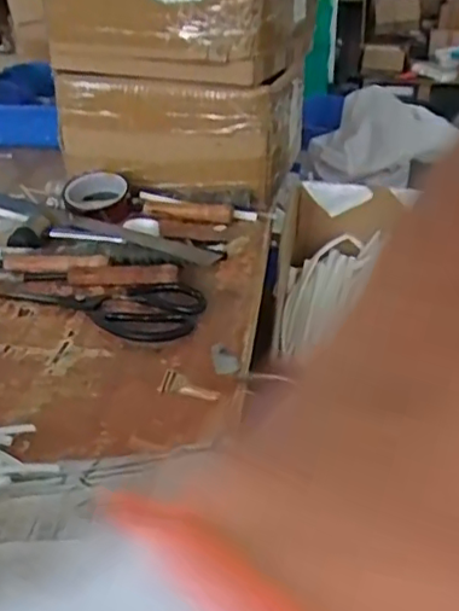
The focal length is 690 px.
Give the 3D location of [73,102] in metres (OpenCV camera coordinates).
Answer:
(-0.241, -0.314, 1.057)

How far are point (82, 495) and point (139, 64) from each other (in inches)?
29.91

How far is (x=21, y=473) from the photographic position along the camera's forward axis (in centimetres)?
50.3

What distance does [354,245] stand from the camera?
1104mm

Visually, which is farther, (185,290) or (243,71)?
(243,71)

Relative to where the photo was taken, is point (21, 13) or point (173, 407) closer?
point (173, 407)

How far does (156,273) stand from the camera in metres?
0.792

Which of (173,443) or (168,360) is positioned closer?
(173,443)

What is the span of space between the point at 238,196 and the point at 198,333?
369mm

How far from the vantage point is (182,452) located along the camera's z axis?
1.745 feet

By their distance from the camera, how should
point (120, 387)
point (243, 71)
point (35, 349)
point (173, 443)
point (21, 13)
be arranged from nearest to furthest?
point (173, 443)
point (120, 387)
point (35, 349)
point (243, 71)
point (21, 13)

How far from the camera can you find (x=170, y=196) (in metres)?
1.051

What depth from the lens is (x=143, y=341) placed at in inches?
26.99

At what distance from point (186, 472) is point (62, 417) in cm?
12.3

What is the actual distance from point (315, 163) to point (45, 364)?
225.8 centimetres

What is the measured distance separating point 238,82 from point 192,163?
0.470 ft

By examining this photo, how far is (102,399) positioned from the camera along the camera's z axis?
59.7 centimetres

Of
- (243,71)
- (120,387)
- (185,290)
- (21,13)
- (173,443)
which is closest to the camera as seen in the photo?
(173,443)

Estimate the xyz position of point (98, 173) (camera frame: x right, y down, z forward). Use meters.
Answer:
(-0.201, -0.203, 1.053)

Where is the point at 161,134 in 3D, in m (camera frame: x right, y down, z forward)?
(-0.105, -0.264, 1.061)

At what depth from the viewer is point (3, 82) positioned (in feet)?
5.487

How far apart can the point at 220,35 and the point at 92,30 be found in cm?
21.9

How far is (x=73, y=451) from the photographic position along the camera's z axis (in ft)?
1.752
